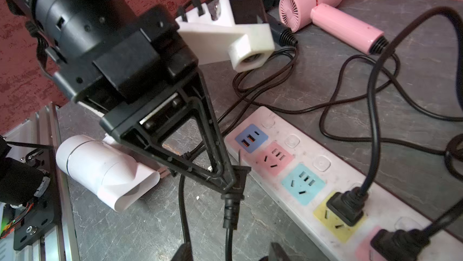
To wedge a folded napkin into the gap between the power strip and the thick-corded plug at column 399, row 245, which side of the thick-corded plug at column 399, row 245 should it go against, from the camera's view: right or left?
left
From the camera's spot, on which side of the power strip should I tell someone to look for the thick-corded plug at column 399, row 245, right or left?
right
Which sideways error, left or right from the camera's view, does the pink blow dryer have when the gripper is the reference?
right
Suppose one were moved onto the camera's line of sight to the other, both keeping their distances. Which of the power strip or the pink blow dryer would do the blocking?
the power strip
